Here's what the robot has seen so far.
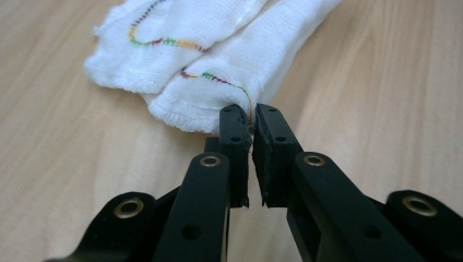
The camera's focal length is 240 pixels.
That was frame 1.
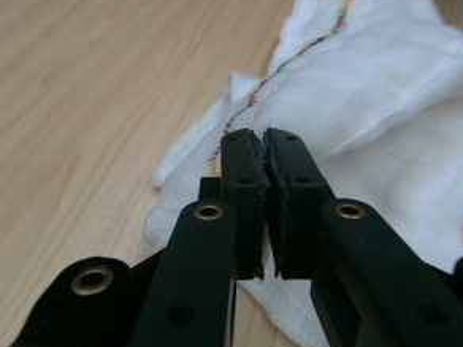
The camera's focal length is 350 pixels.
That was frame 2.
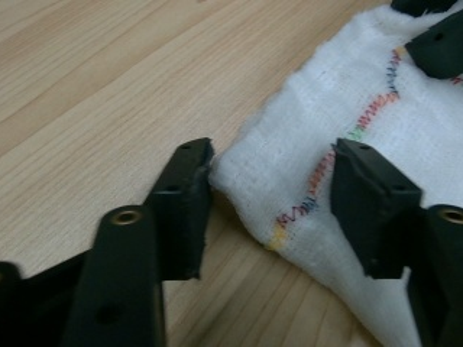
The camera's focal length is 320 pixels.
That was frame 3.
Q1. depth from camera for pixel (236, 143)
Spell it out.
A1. ninety-seven millimetres

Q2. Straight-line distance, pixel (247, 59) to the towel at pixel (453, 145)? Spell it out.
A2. eighty-five millimetres

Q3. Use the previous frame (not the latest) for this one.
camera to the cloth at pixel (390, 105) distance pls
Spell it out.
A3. one hundred nineteen millimetres

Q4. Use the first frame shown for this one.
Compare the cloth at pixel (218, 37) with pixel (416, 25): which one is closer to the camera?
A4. the cloth at pixel (218, 37)

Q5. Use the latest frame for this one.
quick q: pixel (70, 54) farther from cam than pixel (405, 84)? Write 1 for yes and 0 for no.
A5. 1

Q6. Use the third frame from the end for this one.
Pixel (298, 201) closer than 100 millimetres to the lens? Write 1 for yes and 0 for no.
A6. 1

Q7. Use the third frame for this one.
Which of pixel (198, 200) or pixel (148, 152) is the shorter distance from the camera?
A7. pixel (198, 200)

